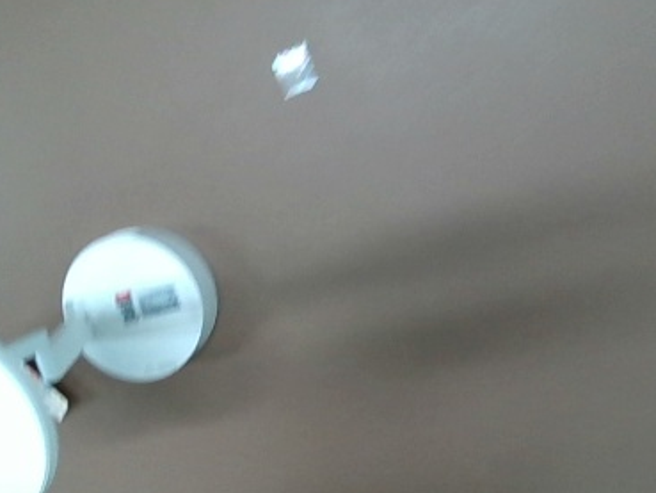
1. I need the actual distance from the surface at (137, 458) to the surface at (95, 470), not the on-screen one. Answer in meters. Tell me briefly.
About 0.046 m apart.
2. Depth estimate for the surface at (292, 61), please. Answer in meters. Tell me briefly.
0.516 m, roughly.
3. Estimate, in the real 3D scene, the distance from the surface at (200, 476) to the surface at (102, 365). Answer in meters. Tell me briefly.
My estimate is 0.136 m.
